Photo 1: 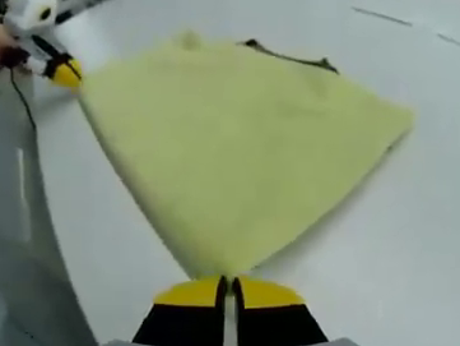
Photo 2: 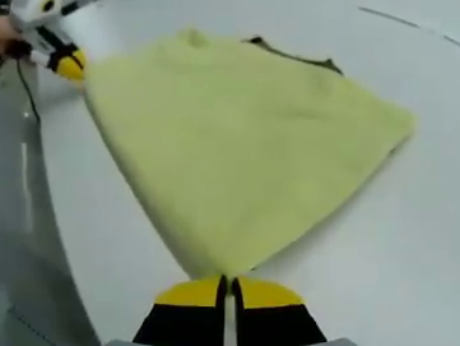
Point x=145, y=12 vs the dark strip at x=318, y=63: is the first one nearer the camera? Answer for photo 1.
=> No
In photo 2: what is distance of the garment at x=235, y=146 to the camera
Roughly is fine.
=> Maybe 20 cm.
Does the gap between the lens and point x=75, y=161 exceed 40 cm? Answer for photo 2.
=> No
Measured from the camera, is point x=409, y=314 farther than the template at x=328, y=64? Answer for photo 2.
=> No
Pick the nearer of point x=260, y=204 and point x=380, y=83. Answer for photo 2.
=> Point x=260, y=204 is closest.
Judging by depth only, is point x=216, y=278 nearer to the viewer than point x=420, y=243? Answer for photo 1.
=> Yes
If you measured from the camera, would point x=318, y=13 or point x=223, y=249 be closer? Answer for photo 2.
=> I'd say point x=223, y=249.
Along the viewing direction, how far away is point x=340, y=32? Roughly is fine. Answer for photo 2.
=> Its depth is about 34 cm.
